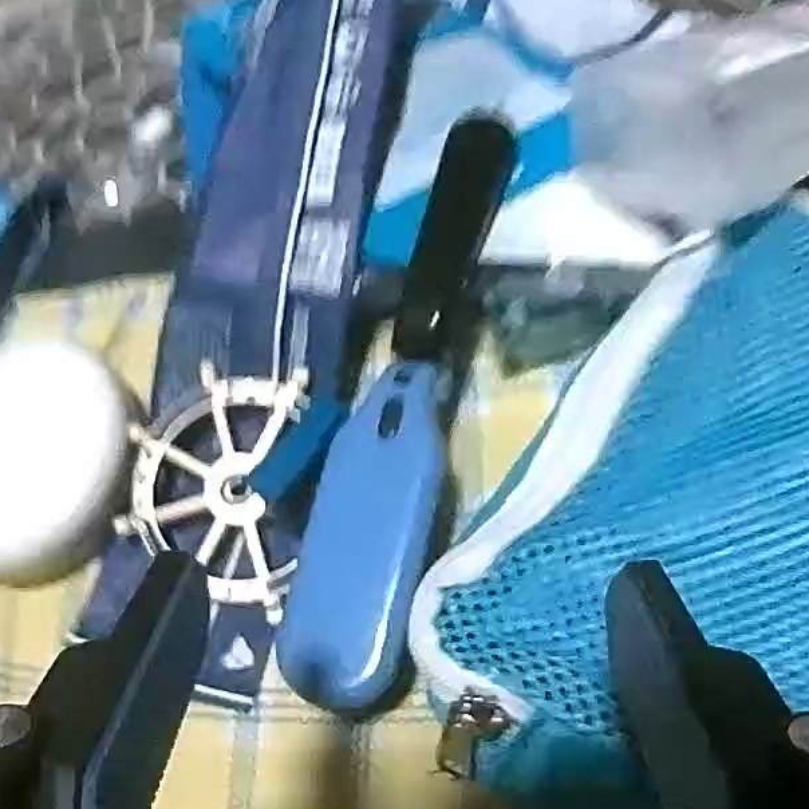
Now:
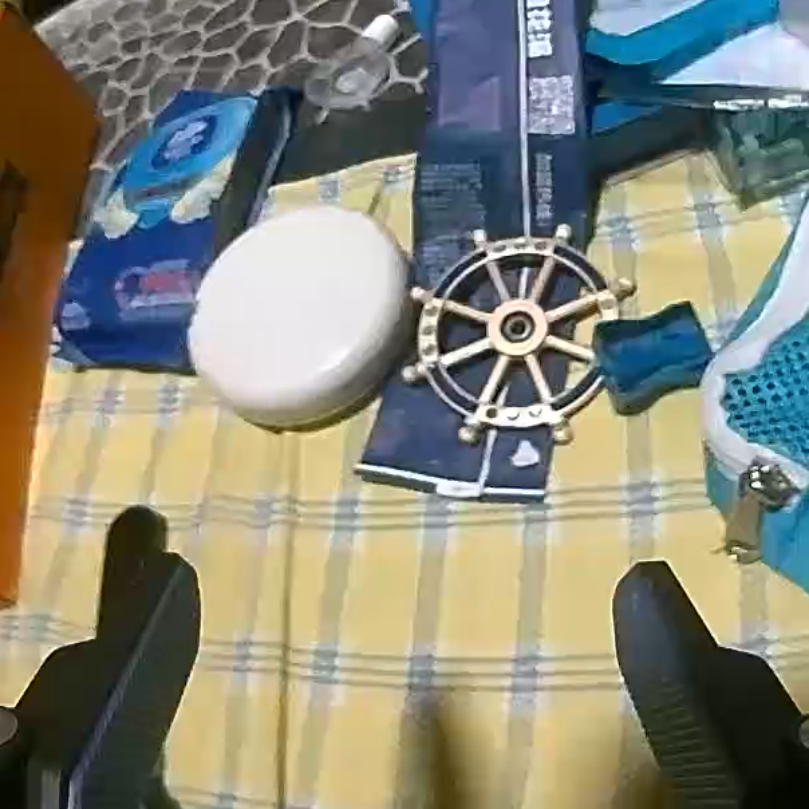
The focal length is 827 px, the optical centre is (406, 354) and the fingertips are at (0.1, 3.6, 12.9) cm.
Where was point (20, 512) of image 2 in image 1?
out of view
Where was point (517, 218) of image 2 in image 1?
[253, 373]
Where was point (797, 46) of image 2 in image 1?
[589, 202]
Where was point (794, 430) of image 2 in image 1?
[516, 658]
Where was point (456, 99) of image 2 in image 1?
[219, 236]
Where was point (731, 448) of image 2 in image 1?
[444, 672]
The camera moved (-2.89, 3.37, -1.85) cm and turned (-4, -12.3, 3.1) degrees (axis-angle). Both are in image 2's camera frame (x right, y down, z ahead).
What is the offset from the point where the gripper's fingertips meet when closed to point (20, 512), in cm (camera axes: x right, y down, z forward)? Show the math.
Same point in image 1: out of view, so can't triangulate
Depth by eye ≈ 29.8 cm
Right of the camera ≈ -15.3 cm
Down from the camera ≈ 6.3 cm
Offset = (right, down, depth) - fingertips = (-15.3, 6.3, 29.8) - (0.1, 3.6, 12.9) = (-15.4, 2.7, 16.9) cm
Would the fingertips close on that exact spot? no
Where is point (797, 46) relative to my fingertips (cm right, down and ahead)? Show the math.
Same point in image 1: (589, 202)
Lens distortion: too large to triangulate
Depth by eye ≈ 23.2 cm
Right of the camera ≈ 12.6 cm
Down from the camera ≈ -9.9 cm
Offset = (right, down, depth) - fingertips = (12.6, -9.9, 23.2) - (0.1, 3.6, 12.9) = (12.5, -13.5, 10.3) cm
Would the fingertips close on that exact spot? no
